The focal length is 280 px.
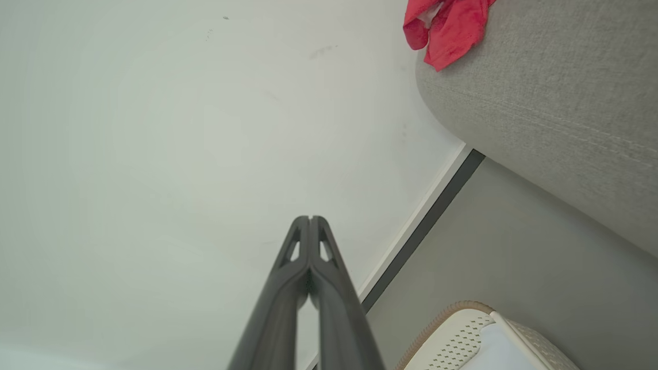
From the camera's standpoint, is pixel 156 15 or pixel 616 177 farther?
pixel 156 15

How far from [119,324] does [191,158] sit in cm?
55.7

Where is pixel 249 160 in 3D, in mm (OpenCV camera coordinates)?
(-166, -50, 571)

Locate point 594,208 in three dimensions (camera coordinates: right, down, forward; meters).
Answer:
(0.206, 0.018, 0.219)

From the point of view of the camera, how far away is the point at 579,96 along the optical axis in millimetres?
188

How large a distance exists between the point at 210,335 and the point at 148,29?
2.554ft

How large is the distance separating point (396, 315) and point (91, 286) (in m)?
0.79

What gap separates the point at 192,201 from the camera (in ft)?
1.92

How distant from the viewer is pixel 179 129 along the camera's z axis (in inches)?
20.42

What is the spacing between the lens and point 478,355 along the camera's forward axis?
1.519 feet

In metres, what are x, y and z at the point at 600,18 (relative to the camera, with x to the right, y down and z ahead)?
(0.167, -0.102, 0.176)

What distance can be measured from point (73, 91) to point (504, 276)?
84.5 cm

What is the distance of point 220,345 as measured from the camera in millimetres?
799

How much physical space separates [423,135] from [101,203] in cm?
69.8

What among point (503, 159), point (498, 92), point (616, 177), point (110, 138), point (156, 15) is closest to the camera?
point (616, 177)

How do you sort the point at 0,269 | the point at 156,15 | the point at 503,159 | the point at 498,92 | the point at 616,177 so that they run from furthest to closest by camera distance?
the point at 0,269 > the point at 156,15 > the point at 503,159 > the point at 498,92 > the point at 616,177

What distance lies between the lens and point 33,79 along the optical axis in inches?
17.05

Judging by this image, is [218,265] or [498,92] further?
[218,265]

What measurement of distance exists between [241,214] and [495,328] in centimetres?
52.6

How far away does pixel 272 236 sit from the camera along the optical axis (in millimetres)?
661

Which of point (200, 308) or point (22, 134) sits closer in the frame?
point (22, 134)

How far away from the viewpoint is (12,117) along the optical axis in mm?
447

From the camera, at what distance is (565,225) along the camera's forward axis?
0.47 metres
